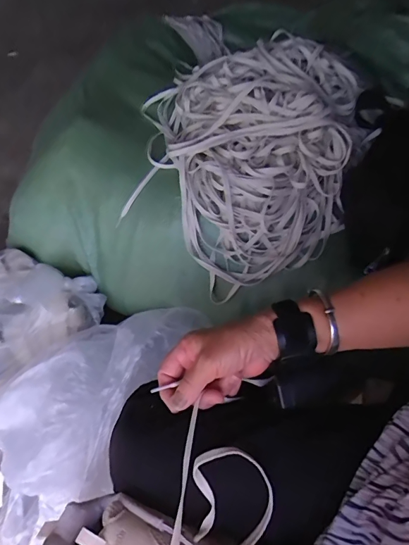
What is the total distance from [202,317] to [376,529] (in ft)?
1.01

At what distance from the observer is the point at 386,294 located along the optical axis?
13.84 inches

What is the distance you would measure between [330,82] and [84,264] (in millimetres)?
496

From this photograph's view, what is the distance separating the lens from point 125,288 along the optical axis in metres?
0.66

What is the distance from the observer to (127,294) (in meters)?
0.67

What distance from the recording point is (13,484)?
0.47m

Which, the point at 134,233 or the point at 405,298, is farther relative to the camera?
the point at 134,233

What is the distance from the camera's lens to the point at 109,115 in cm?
70.2

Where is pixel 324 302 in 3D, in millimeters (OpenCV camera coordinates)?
(112, 28, 367)

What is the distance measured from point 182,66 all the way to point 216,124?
0.30 meters

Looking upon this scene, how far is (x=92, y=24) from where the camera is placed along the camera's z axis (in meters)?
1.42

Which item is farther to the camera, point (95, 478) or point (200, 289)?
point (200, 289)

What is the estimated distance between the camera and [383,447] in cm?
35.6

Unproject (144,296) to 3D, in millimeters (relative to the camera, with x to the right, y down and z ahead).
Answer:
(-100, 39, 651)

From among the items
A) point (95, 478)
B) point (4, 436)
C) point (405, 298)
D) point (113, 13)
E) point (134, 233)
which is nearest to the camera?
point (405, 298)

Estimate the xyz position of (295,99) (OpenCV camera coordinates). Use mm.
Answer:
(122, -231, 525)

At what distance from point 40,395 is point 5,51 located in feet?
4.89

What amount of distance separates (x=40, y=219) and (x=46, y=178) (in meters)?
0.08

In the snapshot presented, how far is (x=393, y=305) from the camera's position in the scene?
352mm

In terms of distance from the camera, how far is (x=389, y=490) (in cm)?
31.8

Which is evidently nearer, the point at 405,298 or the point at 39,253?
the point at 405,298

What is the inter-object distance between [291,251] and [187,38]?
0.68m

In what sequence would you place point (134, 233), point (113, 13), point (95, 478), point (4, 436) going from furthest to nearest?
1. point (113, 13)
2. point (134, 233)
3. point (4, 436)
4. point (95, 478)
